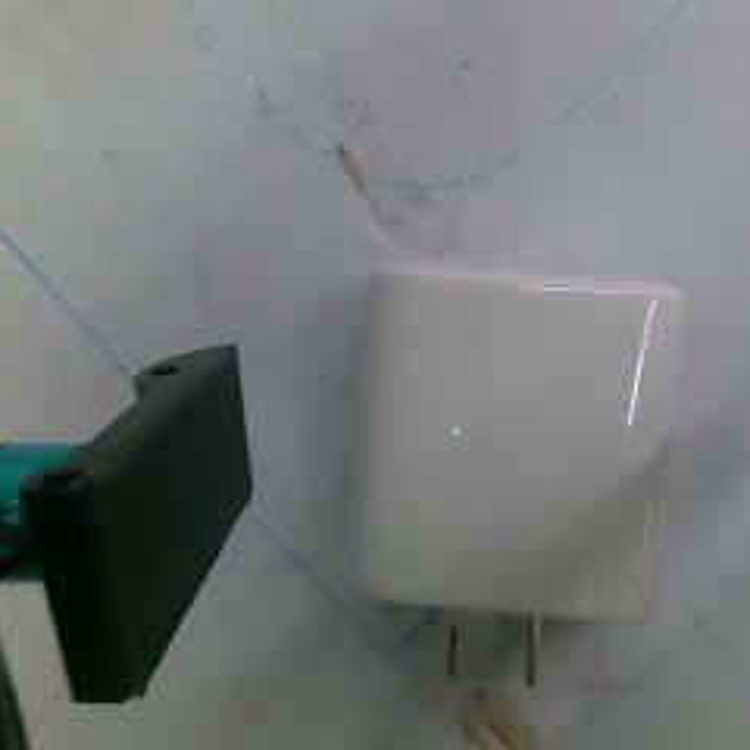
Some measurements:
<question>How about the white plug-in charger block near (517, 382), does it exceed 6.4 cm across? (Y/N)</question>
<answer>N.</answer>
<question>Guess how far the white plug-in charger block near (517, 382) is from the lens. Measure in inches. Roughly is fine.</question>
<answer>4 in.</answer>
